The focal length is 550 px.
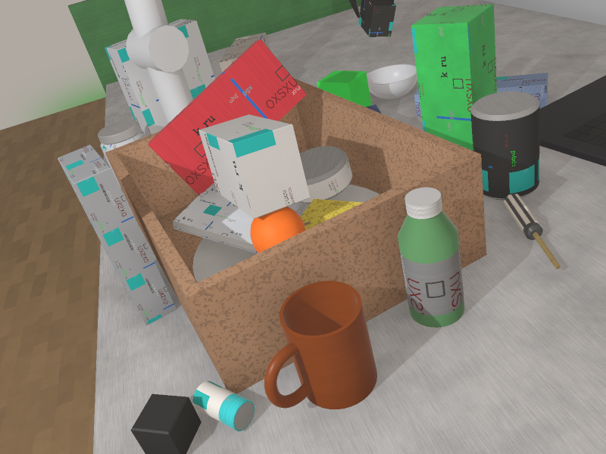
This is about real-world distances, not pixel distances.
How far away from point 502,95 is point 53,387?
71.84 inches

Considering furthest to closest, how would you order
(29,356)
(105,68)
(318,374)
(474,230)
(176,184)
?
(29,356), (105,68), (176,184), (474,230), (318,374)

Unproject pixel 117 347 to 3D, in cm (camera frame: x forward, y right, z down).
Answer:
(59.0, -20.0, 13.0)

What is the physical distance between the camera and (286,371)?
506 millimetres

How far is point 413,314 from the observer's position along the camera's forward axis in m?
0.521

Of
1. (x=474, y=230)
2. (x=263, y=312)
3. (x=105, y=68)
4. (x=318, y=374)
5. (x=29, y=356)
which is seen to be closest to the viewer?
(x=318, y=374)

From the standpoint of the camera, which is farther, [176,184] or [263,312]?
[176,184]

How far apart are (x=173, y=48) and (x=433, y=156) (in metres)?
0.491

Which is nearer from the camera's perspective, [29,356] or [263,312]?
[263,312]

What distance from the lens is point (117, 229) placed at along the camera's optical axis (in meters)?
0.551

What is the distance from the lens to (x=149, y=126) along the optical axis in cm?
97.4

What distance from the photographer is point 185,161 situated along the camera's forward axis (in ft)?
2.283

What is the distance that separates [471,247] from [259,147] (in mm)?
239

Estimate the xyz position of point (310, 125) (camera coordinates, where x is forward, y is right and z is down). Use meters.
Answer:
(0.827, 0.012, -0.152)

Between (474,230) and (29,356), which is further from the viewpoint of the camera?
(29,356)

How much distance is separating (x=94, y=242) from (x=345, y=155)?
91.45 inches

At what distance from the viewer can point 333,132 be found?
762 mm

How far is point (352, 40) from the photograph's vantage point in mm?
1385

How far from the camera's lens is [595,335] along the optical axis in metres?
0.462

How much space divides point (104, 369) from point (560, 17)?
113.9cm

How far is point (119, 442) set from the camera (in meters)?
0.482

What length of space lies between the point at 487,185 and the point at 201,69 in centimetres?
58.4

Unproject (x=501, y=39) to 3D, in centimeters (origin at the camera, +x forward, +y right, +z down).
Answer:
(113.8, 41.1, -38.9)
